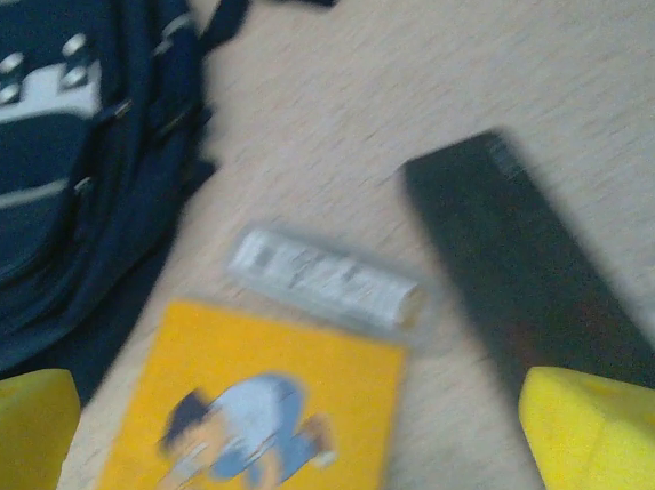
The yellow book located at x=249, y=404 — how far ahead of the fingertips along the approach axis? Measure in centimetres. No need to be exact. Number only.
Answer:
10
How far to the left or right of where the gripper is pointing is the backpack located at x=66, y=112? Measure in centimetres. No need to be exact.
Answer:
left by 17
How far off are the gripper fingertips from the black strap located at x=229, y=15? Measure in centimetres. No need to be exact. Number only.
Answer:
38
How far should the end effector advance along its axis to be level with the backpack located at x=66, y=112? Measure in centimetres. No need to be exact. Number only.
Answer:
27
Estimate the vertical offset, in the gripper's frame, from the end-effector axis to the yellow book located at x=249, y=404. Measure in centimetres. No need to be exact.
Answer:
down by 12
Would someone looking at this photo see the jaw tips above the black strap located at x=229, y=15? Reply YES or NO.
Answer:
NO.
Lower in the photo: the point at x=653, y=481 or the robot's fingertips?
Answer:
The point at x=653, y=481.
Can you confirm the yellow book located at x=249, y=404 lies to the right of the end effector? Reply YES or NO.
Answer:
NO.
